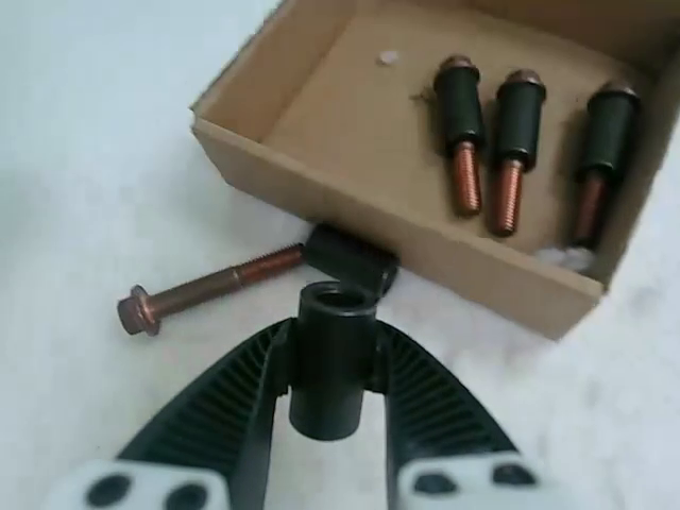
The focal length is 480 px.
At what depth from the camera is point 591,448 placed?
0.165 meters

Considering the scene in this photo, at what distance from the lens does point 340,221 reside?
0.196 metres

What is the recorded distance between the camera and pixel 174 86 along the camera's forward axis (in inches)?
10.78

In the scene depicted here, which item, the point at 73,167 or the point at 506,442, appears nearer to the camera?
the point at 506,442

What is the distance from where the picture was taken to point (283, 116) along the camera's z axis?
0.807 feet

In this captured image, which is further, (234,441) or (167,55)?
(167,55)

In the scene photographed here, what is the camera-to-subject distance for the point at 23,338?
0.696 ft

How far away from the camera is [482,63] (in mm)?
253

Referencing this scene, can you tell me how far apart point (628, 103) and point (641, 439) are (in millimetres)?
139

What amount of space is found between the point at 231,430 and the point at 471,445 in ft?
0.141

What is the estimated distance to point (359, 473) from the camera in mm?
169

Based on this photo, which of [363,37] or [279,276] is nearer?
[279,276]

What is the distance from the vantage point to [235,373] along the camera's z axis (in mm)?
103

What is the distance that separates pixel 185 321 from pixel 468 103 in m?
0.158

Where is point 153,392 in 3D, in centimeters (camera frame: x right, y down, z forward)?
(-7.8, 5.4, 19.0)

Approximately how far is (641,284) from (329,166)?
0.143m

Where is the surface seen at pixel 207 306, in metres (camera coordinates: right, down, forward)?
(-0.061, 0.022, 0.204)
